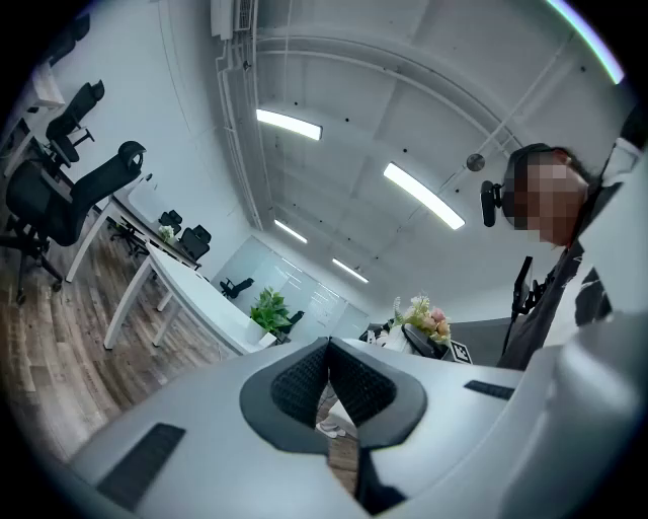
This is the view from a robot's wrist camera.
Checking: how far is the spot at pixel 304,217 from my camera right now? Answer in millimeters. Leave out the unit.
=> 4979
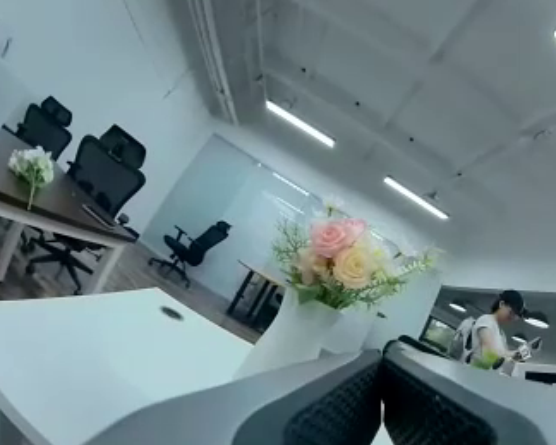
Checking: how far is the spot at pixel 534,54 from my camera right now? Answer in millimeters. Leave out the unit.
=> 1388
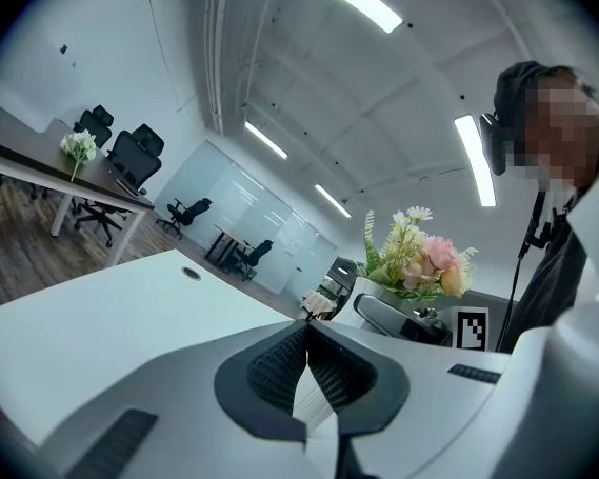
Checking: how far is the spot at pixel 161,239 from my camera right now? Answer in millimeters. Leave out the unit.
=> 2354
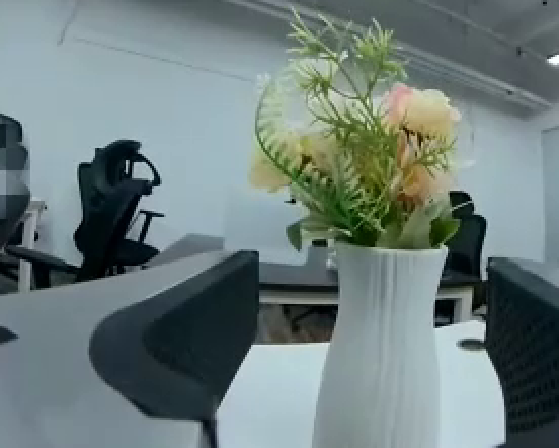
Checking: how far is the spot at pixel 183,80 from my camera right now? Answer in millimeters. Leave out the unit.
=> 3092
